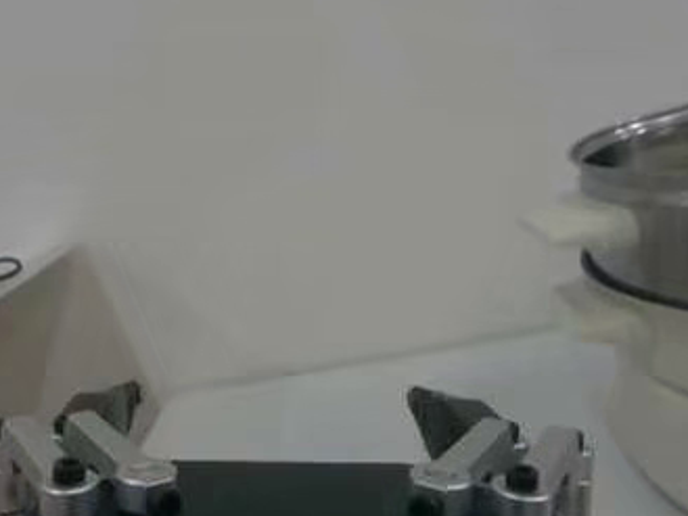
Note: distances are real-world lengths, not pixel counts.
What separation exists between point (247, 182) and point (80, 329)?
0.262 metres

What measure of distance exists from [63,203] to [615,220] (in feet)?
1.850

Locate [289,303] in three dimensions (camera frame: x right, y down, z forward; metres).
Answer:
(-0.061, 0.049, 0.753)

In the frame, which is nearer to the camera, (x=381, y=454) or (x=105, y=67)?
(x=381, y=454)

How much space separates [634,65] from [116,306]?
590mm

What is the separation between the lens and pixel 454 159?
0.715 m

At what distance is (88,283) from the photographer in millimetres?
752

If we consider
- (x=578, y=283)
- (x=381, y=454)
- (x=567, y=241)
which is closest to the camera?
(x=567, y=241)

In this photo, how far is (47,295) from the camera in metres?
0.756

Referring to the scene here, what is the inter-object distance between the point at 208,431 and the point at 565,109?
1.556 feet

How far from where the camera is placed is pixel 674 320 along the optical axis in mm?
405

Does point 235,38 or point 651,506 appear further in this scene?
point 235,38

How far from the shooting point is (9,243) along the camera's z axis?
74.2 centimetres

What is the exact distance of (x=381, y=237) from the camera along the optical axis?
734 mm

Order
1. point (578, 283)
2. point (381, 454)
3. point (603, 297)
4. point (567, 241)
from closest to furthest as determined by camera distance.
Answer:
point (567, 241), point (603, 297), point (578, 283), point (381, 454)

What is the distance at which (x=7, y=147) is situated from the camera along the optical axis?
2.354 ft

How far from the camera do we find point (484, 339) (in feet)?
2.479

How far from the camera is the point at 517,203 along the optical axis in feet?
2.378

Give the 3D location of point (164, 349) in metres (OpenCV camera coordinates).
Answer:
(-0.206, 0.105, 0.769)

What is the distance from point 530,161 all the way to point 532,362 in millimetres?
197

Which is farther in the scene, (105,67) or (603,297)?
(105,67)

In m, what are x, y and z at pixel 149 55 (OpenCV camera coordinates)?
(-0.204, -0.213, 0.693)

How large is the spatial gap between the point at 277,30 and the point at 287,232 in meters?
0.210
